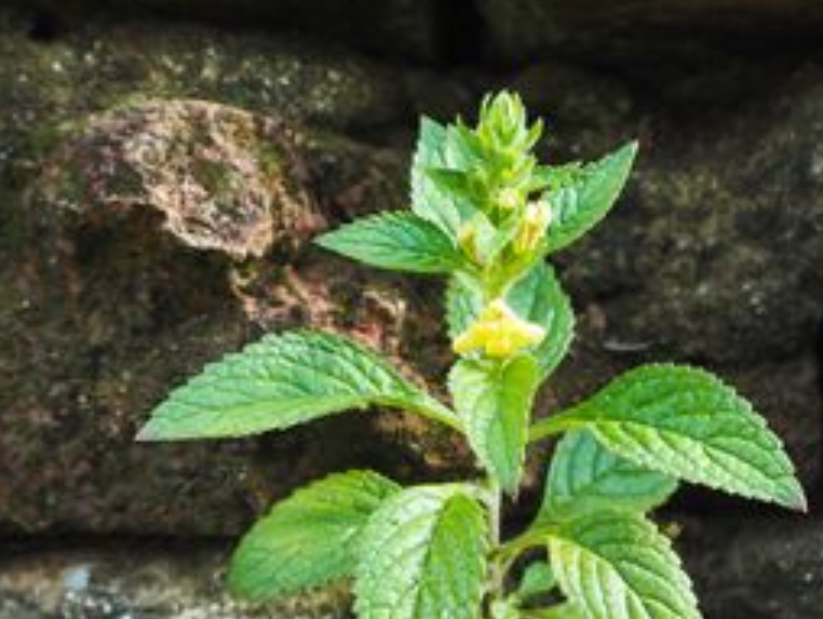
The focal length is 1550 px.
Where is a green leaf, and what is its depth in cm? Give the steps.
Location: (286, 390)
Endpoints: (153, 413), (445, 406)
Size in the image = √((445 − 153)² + (413 − 406)²) = 292 px
True size ≈ 5.5 cm
Distance = focal length × true size / size in the image = 1550 × 5.5 / 292 = 29.2 cm
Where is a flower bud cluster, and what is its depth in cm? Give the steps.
Location: (500, 225)
Endpoints: (497, 358), (507, 92)
Size in the image = √((507 − 497)² + (358 − 92)²) = 266 px
True size ≈ 5.1 cm
Distance = focal length × true size / size in the image = 1550 × 5.1 / 266 = 29.7 cm
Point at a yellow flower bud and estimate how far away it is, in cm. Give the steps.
Location: (497, 332)
Endpoints: (455, 341), (542, 328)
Size in the image = √((542 − 455)² + (341 − 328)²) = 88 px
True size ≈ 1.6 cm
Distance = focal length × true size / size in the image = 1550 × 1.6 / 88 = 28.2 cm
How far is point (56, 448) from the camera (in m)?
0.318
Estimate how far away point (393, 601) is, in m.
0.274
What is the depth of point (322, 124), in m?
0.341
